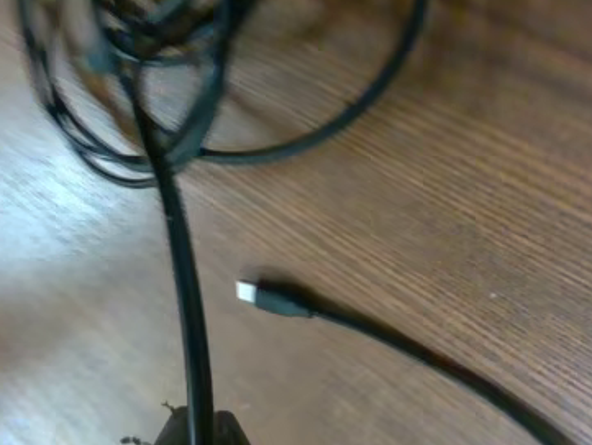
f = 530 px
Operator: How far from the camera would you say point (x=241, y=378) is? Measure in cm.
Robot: Around 19.9 cm.
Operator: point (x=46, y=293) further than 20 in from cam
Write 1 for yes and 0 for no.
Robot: 0
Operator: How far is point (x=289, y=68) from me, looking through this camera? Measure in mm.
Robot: 178 mm from the camera.
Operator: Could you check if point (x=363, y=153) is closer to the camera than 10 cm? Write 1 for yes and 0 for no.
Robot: 0
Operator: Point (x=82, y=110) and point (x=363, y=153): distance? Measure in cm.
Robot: Estimated: 12.7 cm.
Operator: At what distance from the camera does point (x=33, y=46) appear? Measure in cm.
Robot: Roughly 23.1 cm.
